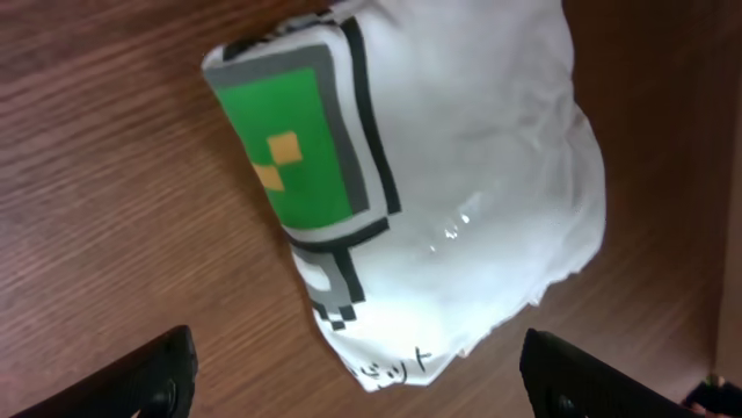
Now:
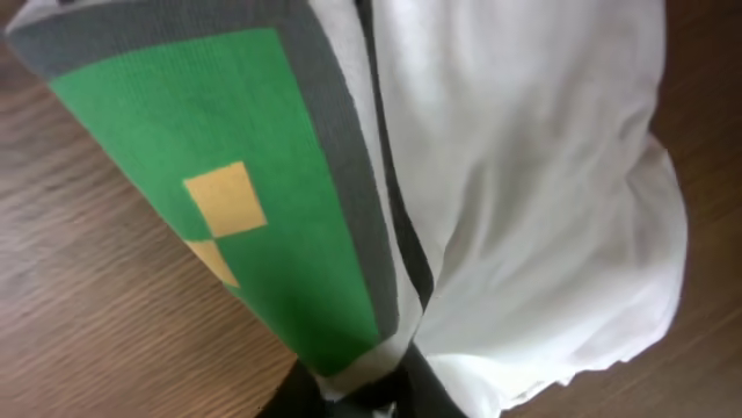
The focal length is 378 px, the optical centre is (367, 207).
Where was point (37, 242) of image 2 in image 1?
[113, 173]
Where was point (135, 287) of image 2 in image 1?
[186, 218]
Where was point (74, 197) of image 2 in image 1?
[148, 137]
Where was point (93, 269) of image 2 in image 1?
[154, 201]
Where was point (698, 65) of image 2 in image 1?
[589, 72]
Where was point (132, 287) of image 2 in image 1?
[184, 218]
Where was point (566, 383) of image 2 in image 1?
[509, 320]
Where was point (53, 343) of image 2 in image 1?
[113, 266]
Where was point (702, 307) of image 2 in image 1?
[600, 258]
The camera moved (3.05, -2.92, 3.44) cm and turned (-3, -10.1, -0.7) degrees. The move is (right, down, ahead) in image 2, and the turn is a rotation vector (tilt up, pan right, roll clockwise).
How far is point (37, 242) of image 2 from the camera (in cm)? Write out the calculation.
In image 1: (113, 173)
Lens distortion: small
Without the rotation = (113, 173) rotated by (3, 10.1, 0.7) degrees = (200, 155)
Shift in x = 200 - 37 = 163 px
Pixels from centre = 200 - 367 = -167 px
Depth = (focal length · move right - pixels from centre · move ahead) / shift = (378 · 3.05 - (-167) · 3.44) / 163 = (1152.9 - (-574.48)) / 163 = 1727.38 / 163 = 10.6 cm
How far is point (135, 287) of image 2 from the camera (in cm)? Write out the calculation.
In image 1: (186, 218)
Lens distortion: small
Without the rotation = (186, 218) rotated by (3, 10.1, 0.7) degrees = (262, 196)
Shift in x = 262 - 135 = 127 px
Pixels from centre = 262 - 367 = -105 px
Depth = (focal length · move right - pixels from centre · move ahead) / shift = (378 · 3.05 - (-105) · 3.44) / 127 = (1152.9 - (-361.2)) / 127 = 1514.1 / 127 = 11.9 cm
